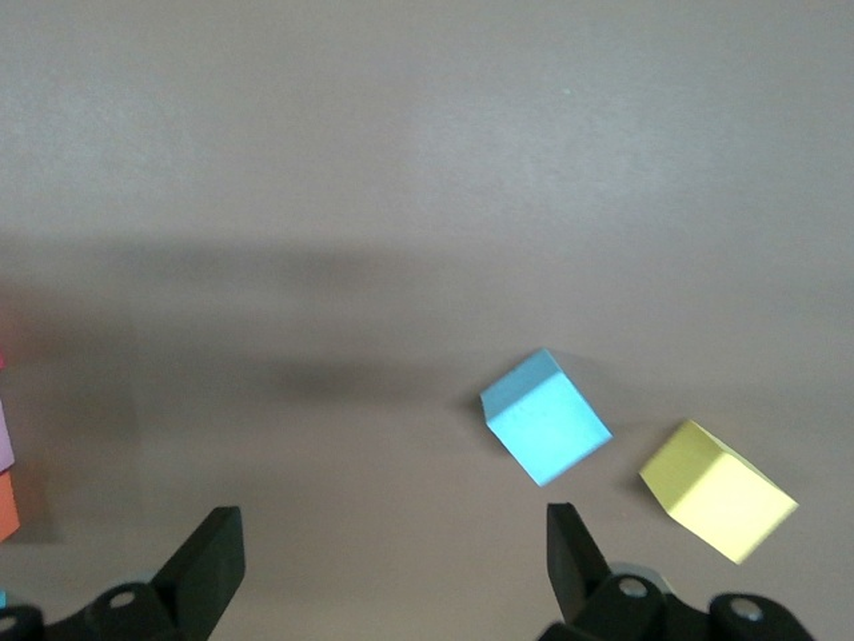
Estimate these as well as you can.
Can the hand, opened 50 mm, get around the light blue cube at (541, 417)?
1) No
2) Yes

1)

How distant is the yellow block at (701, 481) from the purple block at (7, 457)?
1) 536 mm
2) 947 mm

1)

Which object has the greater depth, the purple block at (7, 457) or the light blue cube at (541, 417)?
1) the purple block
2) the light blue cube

1)

